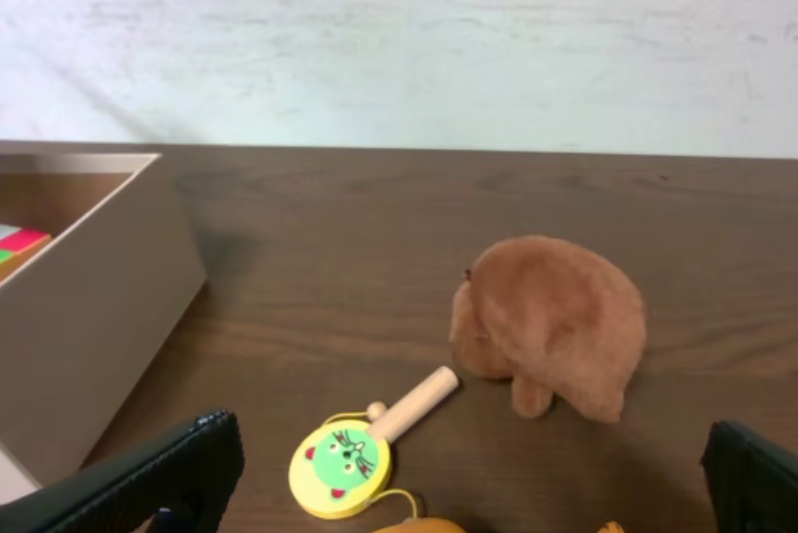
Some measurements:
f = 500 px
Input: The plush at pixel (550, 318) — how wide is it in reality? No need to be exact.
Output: 4 in
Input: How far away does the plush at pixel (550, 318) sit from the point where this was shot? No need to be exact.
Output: 10 in
